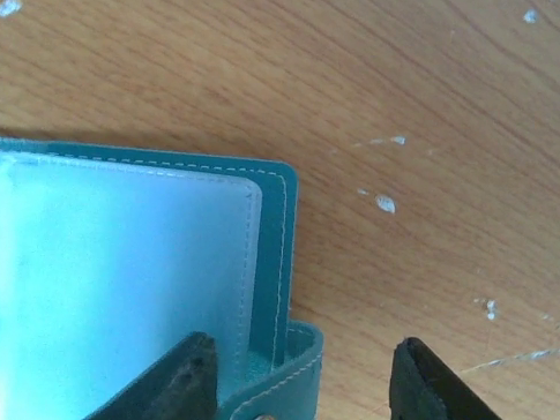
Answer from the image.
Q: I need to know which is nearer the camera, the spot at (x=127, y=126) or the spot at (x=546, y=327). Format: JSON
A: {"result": "spot at (x=127, y=126)"}
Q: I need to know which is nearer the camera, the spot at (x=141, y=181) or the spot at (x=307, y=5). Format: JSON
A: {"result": "spot at (x=141, y=181)"}
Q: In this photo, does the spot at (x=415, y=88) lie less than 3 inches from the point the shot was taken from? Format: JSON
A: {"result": false}
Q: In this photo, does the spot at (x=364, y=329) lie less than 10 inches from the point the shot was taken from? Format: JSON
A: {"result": true}
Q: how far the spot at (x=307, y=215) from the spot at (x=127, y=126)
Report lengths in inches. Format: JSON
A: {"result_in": 2.0}
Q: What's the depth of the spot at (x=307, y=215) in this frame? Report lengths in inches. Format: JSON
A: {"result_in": 4.8}
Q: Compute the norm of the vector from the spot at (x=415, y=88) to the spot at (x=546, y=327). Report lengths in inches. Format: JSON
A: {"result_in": 3.5}
